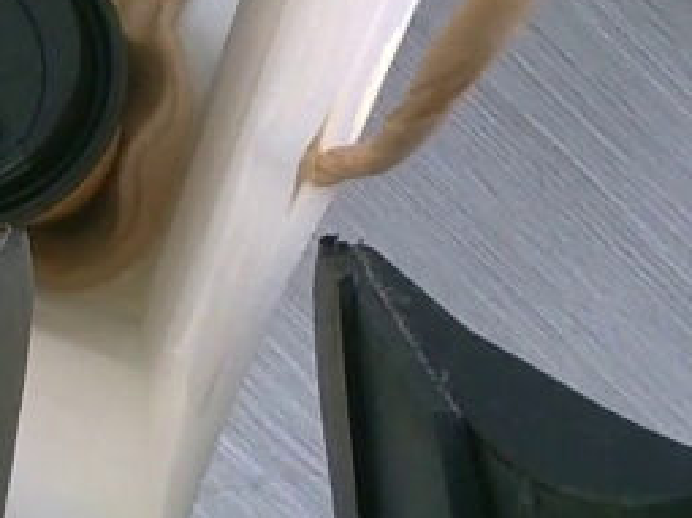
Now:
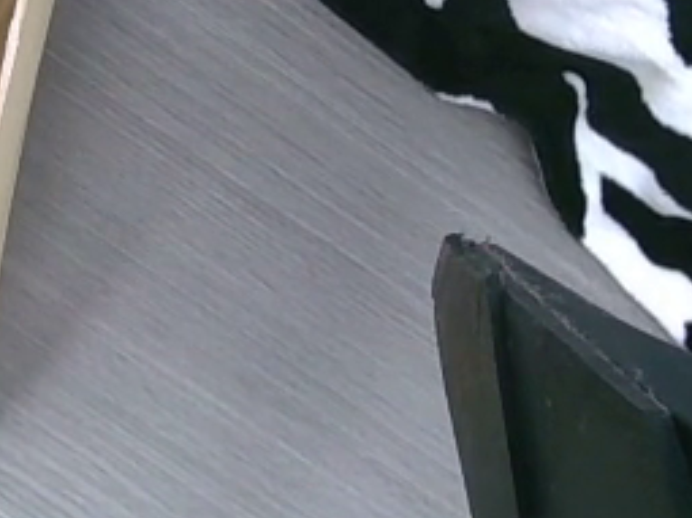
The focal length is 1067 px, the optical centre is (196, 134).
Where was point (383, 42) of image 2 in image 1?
out of view
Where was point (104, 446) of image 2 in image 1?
[284, 330]
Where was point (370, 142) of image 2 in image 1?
[631, 48]
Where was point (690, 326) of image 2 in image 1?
out of view
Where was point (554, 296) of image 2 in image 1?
on the gripper
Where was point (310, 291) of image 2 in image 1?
[535, 203]
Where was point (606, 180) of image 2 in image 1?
out of view
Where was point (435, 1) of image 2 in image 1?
out of view
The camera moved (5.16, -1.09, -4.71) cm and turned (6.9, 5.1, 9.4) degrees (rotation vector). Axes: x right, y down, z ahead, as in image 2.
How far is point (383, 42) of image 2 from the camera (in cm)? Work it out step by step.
In image 1: out of view, so can't triangulate
Depth ≈ 48.3 cm
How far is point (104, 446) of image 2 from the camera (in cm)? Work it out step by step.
In image 1: (284, 330)
Lens distortion: small
Corrected for the turn = (284, 330) rotated by (-6.9, -5.1, -9.4) degrees = (233, 455)
Disparity in x = 233 - 104 = 129 px
Pixels from centre = 233 - 196 = 37 px
Depth = (focal length · move right - pixels from centre · move ahead) / disparity = (1067 · 5.16 - 37 · (-4.71)) / 129 = (5505.72 - (-174.27)) / 129 = 5679.99 / 129 = 44.0 cm
